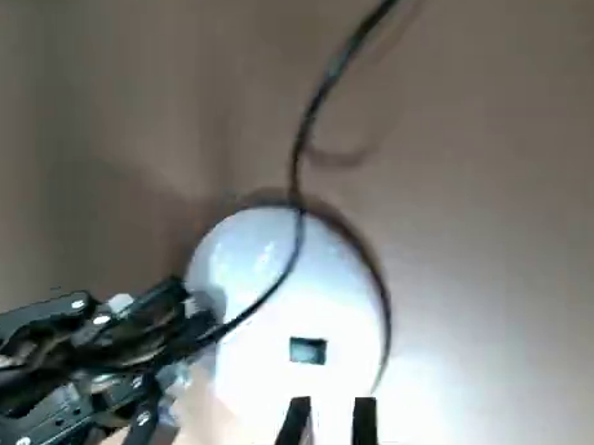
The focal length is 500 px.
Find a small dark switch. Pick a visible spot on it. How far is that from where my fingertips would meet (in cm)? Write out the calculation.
Where the fingertips would meet: pixel (334, 418), depth ≈ 15.6 cm
Small dark switch: pixel (306, 350), depth ≈ 28.5 cm
Forward = object depth − fingertip depth = 28.5 − 15.6 = 12.9 cm
Right of the fingertips ≈ -2.3 cm
Down from the fingertips ≈ 0.6 cm
Total distance = √(forward² + right² + down²) = √(12.9² + (-2.3)² + 0.6²) = 13.1 cm
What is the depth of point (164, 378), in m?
0.256
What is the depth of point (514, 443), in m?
0.252
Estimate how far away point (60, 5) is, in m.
0.353
